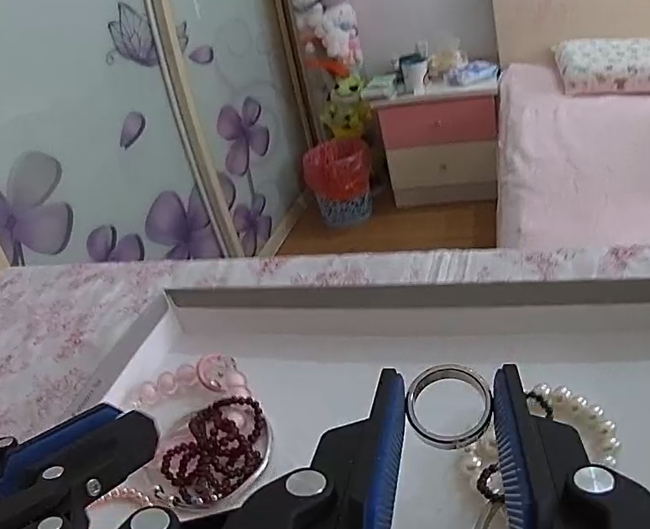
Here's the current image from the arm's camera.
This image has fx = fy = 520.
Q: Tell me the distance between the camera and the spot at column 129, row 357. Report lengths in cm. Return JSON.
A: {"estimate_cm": 30.1}
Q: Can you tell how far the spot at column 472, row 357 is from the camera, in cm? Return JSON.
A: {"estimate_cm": 25.4}
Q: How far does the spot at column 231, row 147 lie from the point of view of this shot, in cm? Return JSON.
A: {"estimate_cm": 174.2}
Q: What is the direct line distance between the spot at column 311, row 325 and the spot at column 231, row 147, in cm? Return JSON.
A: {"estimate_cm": 153.9}
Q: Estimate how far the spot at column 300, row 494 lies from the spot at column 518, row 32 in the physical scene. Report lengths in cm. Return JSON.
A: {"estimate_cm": 206.4}
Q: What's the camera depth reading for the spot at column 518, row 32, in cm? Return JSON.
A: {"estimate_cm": 176.6}
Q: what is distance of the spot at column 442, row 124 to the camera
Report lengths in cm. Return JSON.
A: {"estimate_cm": 180.1}
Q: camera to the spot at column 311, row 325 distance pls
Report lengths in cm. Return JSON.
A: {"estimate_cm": 29.9}
